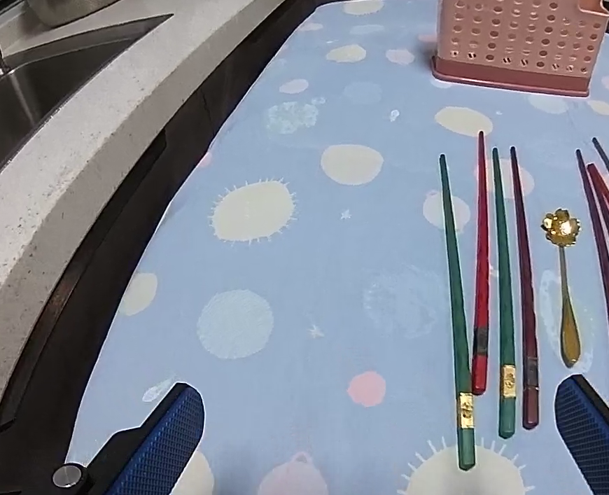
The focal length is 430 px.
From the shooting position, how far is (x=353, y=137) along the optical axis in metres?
0.36

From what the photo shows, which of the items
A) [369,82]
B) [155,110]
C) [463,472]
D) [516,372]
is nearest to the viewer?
[463,472]

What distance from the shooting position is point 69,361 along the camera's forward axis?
0.863 ft

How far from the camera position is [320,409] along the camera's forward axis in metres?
0.21

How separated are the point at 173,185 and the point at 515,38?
366 millimetres

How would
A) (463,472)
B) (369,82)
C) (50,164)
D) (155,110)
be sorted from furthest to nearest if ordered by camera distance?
(369,82) > (155,110) > (50,164) > (463,472)

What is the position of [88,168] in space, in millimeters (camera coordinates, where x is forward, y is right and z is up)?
(284, -160, 57)

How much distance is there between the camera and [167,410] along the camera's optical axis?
96 mm

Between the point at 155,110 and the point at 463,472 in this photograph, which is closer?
the point at 463,472

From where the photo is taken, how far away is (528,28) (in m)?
0.35

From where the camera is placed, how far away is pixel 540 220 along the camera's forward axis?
274 millimetres

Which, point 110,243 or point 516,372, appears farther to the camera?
point 110,243

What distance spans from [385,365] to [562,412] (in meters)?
0.13

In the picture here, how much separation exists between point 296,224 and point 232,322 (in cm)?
8.5

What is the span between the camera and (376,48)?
47.5 cm

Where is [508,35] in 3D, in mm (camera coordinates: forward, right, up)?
(363, 198, 219)

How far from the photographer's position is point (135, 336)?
25.6 cm

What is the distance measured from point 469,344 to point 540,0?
340 millimetres

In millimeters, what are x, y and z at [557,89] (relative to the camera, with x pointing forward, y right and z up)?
(391, 271, 178)

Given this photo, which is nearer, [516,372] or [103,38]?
[516,372]

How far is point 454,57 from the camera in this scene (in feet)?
1.31

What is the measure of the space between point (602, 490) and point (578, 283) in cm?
20.4
